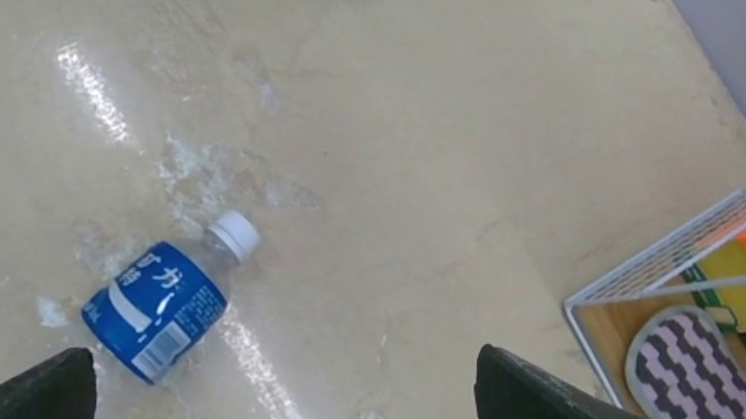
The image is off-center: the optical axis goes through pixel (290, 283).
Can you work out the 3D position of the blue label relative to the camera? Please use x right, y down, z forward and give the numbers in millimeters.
[-74, 13, 379]
